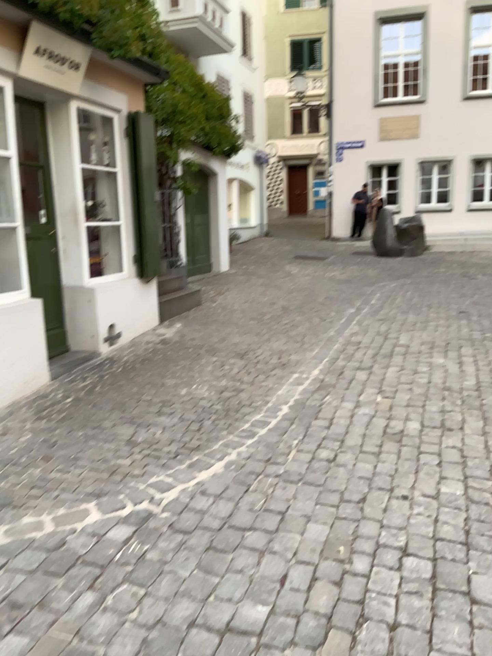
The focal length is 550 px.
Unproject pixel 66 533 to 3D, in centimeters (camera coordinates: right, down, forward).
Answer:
(-81, 93, 248)

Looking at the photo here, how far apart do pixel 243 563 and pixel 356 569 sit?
46 cm

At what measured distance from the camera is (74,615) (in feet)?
6.57

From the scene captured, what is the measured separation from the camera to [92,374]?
185 inches

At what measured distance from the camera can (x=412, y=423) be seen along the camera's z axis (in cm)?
366

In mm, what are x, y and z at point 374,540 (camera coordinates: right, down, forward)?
(549, 927, 2381)

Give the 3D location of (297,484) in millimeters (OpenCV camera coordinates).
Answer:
(263, 827, 2881)

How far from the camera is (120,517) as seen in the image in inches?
102

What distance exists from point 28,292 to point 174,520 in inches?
110

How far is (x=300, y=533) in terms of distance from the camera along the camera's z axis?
246 centimetres

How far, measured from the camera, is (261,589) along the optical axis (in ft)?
6.91

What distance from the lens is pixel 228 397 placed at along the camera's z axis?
421cm

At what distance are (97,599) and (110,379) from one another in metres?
2.64

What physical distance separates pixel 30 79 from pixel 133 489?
10.7 feet

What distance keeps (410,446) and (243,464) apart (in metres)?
1.02

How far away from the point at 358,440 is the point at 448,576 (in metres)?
1.29

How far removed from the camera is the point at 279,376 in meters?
4.71

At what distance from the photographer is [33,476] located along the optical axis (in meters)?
3.00
